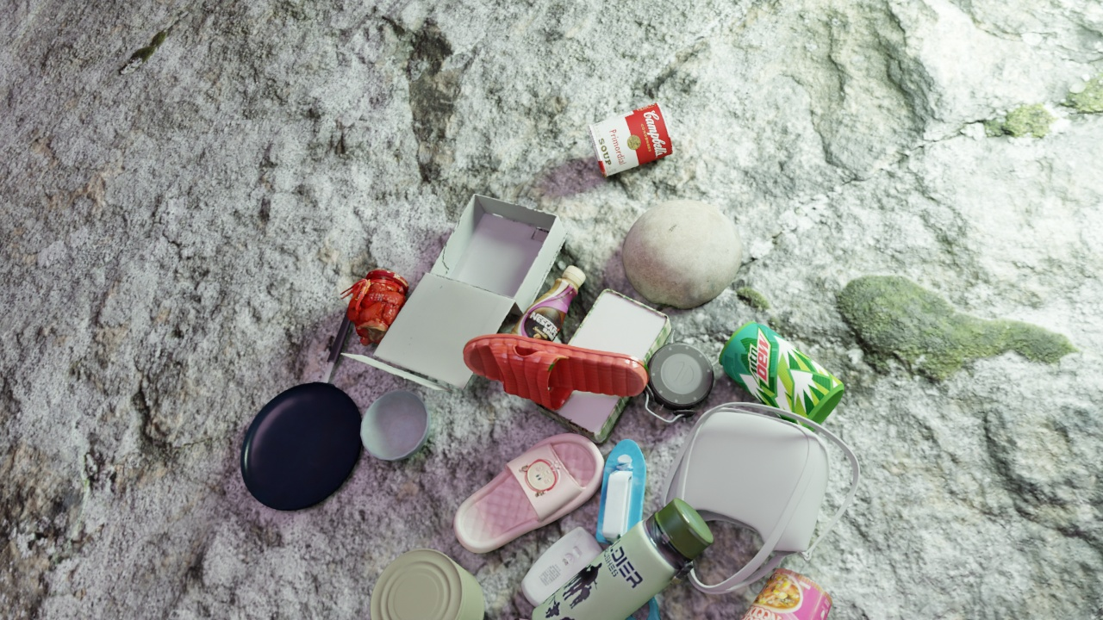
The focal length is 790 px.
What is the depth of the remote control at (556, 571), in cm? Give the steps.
Edges: (523, 595), (593, 536)
Actual span across the line of sight ≈ 11.5 cm
Span in the image = sqrt((593 - 523)^2 + (595 - 536)^2) = 92 px
Depth = focal length * actual span / span in the image = 790 * 11.5 / 92 = 98.8 cm
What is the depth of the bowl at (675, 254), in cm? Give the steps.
Edges: (621, 254), (742, 254)
Actual span across the line of sight ≈ 17.6 cm
Span in the image = 742 - 621 = 121 px
Depth = focal length * actual span / span in the image = 790 * 17.6 / 121 = 114.9 cm
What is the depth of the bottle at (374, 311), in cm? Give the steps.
Edges: (350, 321), (405, 279)
Actual span across the line of sight ≈ 10.8 cm
Span in the image = sqrt((405 - 350)^2 + (321 - 279)^2) = 69 px
Depth = focal length * actual span / span in the image = 790 * 10.8 / 69 = 123.7 cm
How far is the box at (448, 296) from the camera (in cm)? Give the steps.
Edges: (535, 210), (402, 378)
Actual span across the line of sight ≈ 32.3 cm
Span in the image = sqrt((535 - 402)^2 + (378 - 210)^2) = 214 px
Depth = focal length * actual span / span in the image = 790 * 32.3 / 214 = 119.2 cm
